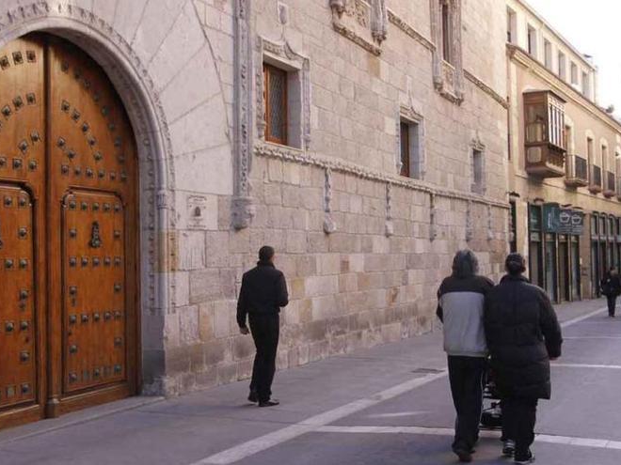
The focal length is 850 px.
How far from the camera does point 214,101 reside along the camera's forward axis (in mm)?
9710

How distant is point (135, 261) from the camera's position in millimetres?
8806

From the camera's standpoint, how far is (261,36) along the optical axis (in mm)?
10824

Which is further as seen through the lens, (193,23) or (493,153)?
(493,153)

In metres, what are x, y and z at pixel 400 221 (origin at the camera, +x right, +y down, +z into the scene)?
(1.63, -0.21, 15.47)

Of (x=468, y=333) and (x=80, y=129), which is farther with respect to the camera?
(x=80, y=129)

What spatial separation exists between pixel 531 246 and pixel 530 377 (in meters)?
25.1

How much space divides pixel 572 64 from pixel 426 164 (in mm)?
26344

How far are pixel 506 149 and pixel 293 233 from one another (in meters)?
13.8

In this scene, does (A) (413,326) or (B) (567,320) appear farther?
(B) (567,320)

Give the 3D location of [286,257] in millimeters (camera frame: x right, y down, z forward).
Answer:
(-315, 335, 11262)

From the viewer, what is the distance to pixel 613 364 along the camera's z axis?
1153 cm

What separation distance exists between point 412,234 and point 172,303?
8.02m

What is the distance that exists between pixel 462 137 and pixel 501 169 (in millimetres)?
3777

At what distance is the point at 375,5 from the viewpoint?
47.5 feet

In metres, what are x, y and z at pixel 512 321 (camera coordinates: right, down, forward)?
(1.38, 0.61, 5.81)

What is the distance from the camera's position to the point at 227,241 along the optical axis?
9.88m

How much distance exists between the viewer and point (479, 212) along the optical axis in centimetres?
2062

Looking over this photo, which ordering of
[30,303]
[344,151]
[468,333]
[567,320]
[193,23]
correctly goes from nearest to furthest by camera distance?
[468,333] < [30,303] < [193,23] < [344,151] < [567,320]

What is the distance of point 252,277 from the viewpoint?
8603 millimetres

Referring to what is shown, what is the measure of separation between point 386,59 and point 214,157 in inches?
251

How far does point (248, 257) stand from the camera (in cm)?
1032

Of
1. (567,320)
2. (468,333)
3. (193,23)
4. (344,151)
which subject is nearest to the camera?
(468,333)
